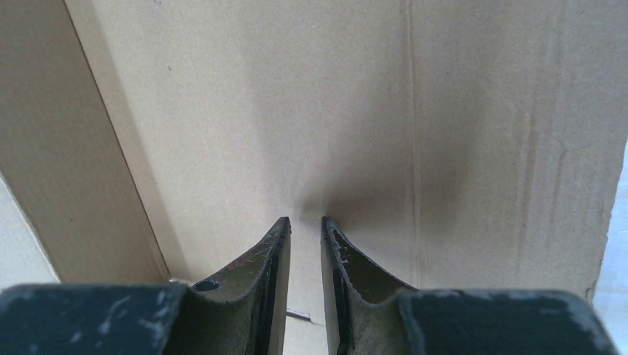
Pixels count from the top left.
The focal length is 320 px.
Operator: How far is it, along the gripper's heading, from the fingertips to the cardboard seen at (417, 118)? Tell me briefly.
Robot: Estimated 0.7 centimetres.
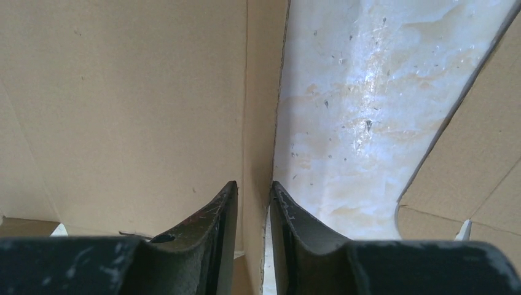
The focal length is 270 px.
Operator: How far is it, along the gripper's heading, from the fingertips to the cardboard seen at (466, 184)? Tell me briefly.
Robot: Estimated 1.2 centimetres.
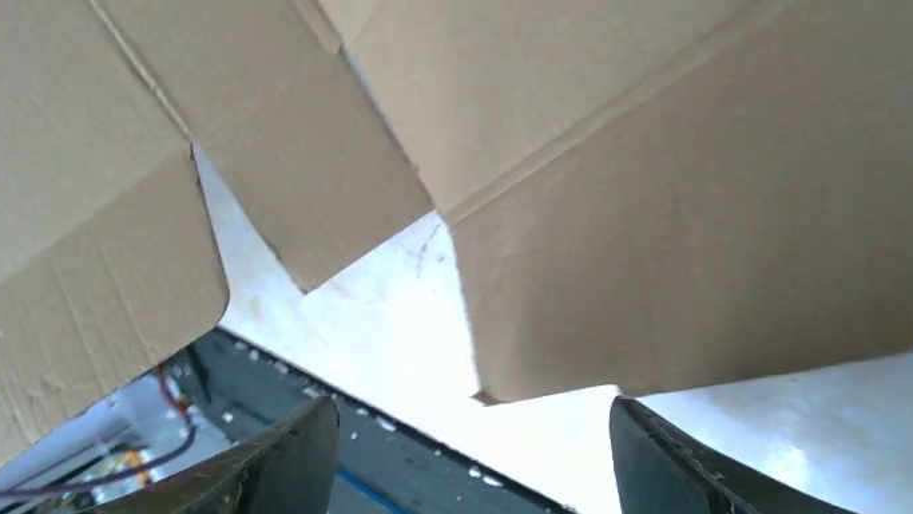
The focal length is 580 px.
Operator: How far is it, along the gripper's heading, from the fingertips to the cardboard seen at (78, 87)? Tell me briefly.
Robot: Estimated 9.5 centimetres.
